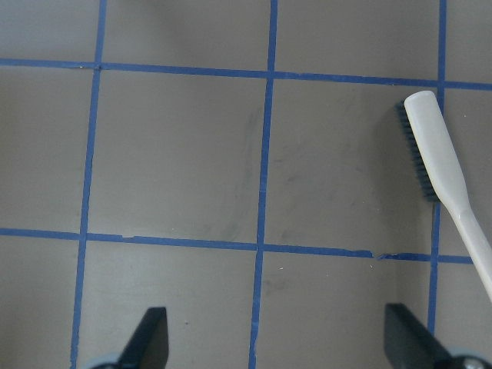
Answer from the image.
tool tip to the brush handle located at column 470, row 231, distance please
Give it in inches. 14.4
